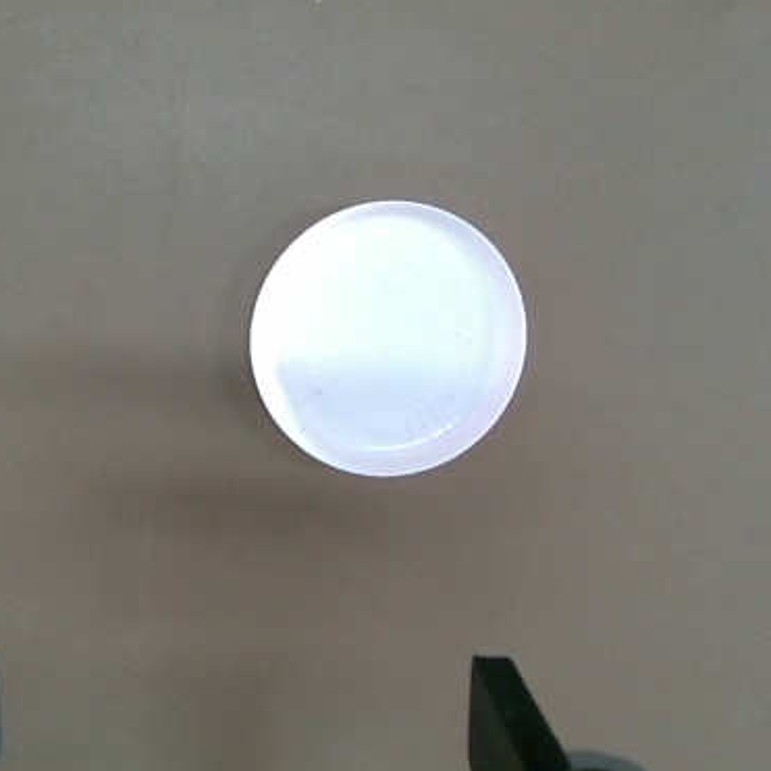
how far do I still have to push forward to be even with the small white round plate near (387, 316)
39.2 centimetres.
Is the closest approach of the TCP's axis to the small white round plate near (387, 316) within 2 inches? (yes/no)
No.
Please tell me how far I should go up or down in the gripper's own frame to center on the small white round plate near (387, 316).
Up by 5.9 centimetres.
